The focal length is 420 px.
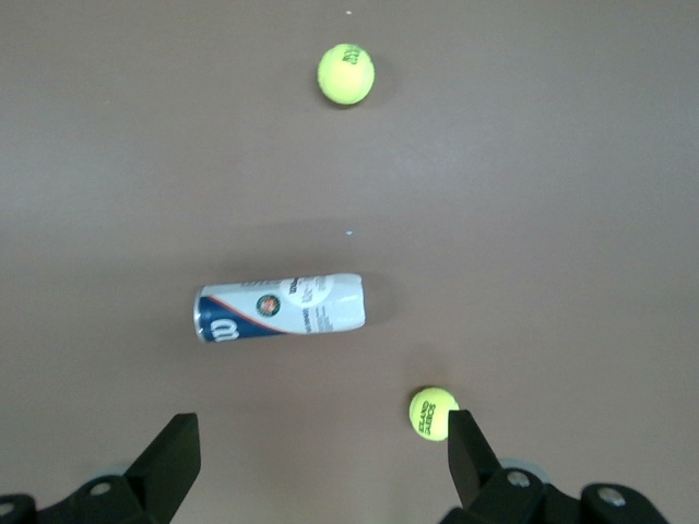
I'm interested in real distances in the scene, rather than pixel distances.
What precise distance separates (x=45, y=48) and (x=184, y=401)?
0.51 m

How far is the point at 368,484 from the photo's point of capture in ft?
2.09

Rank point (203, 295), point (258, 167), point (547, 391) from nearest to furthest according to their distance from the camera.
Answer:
1. point (203, 295)
2. point (258, 167)
3. point (547, 391)

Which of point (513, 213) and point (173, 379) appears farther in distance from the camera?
point (173, 379)

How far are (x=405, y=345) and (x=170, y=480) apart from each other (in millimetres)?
499

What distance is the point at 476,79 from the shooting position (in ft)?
1.81

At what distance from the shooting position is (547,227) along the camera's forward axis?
57.8cm

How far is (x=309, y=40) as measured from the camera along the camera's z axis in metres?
0.55

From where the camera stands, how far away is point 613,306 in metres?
0.59

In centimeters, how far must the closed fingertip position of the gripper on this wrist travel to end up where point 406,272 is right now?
43.7

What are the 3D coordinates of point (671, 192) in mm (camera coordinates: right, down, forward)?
(435, -97, 570)

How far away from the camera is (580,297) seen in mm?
592

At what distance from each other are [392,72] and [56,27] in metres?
0.44

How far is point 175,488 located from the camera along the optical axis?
131 mm

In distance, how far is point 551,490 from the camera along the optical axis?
0.10 metres

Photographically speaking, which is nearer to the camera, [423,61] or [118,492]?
[118,492]

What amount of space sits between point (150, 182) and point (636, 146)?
658mm

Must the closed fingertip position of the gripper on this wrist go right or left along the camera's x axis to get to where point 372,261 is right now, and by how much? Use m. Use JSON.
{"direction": "right", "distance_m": 0.040}

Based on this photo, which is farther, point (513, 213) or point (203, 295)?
point (513, 213)

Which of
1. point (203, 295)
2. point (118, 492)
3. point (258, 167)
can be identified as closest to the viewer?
point (118, 492)

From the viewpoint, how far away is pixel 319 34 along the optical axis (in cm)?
54.4

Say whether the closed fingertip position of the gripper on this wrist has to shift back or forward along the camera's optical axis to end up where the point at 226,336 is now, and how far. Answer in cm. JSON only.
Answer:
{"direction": "forward", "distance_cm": 37.2}

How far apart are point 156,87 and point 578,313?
65.5cm

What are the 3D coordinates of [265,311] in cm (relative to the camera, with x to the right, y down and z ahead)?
(-10.7, 6.0, 52.7)

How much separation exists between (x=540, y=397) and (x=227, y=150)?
1.855 feet

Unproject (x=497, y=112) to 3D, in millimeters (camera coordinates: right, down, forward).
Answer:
(192, -200, 557)

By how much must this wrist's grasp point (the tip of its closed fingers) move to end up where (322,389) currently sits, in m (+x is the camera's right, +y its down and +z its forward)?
(-0.032, 0.123, 0.451)
